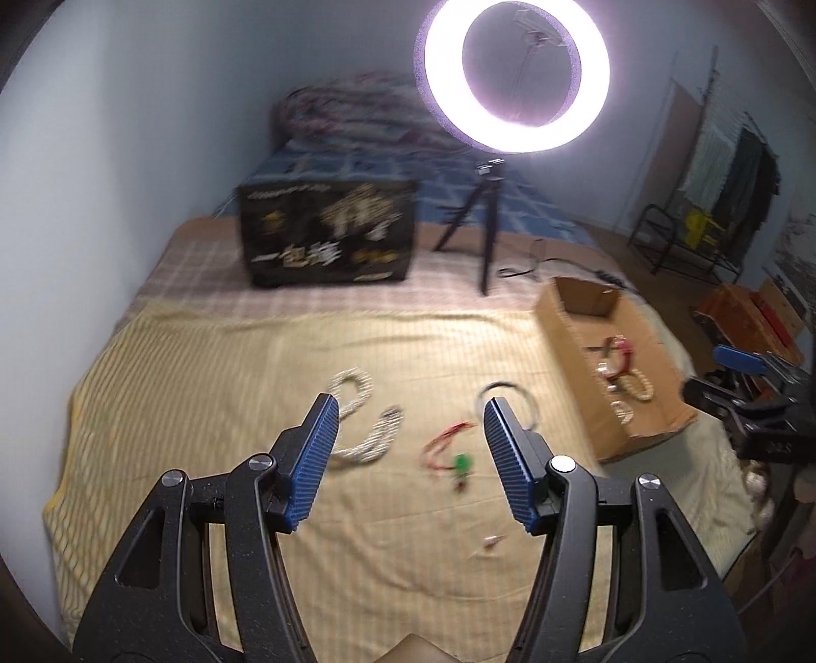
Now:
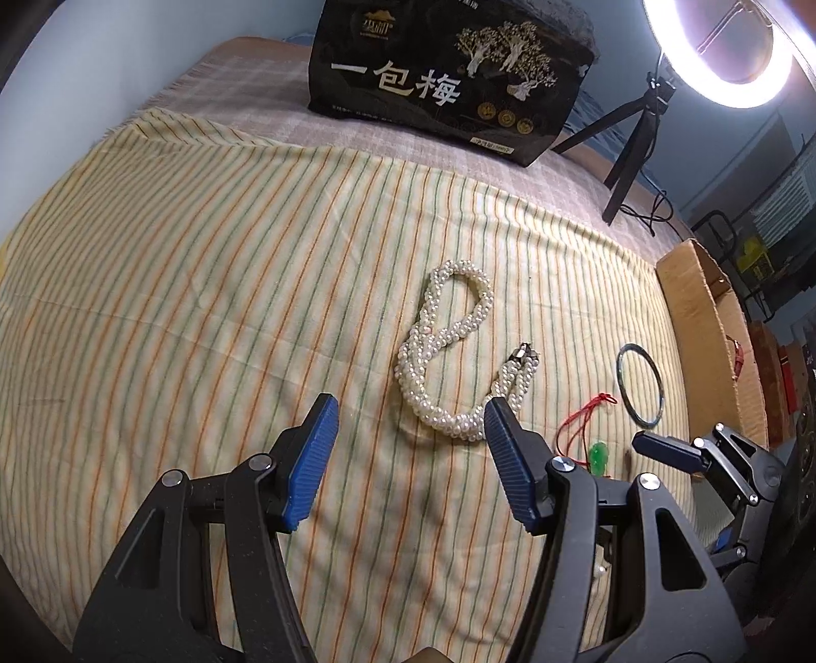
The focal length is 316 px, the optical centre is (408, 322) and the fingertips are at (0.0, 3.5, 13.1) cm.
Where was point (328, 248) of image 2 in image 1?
[276, 380]
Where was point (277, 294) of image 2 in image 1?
[255, 408]
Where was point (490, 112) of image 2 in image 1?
[362, 256]
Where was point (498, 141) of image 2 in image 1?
[376, 271]
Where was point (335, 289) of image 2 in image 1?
[282, 401]
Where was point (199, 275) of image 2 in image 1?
[215, 404]
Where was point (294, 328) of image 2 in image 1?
[266, 422]
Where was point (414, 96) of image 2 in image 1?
[309, 264]
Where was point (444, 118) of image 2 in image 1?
[335, 271]
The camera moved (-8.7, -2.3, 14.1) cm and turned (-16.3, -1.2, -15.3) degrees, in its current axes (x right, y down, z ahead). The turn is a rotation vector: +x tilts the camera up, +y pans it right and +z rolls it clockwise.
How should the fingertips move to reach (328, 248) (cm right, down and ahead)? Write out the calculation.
Match in image 1: (276, 380)
Lens distortion: too large to triangulate
Estimated depth: about 16.3 cm
Right of the camera: about -4.3 cm
Down from the camera: about -4.0 cm
Offset = (right, down, depth) - fingertips = (-4.3, -4.0, 16.3) - (0.0, 3.5, 13.1) = (-4.3, -7.5, 3.2) cm
Between the fingers? no
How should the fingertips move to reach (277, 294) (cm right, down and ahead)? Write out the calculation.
Match in image 1: (255, 408)
Lens distortion: too large to triangulate
Estimated depth: about 14.2 cm
Right of the camera: about -6.3 cm
Down from the camera: about -1.4 cm
Offset = (right, down, depth) - fingertips = (-6.3, -1.4, 14.2) - (0.0, 3.5, 13.1) = (-6.3, -4.9, 1.1) cm
Between the fingers? no
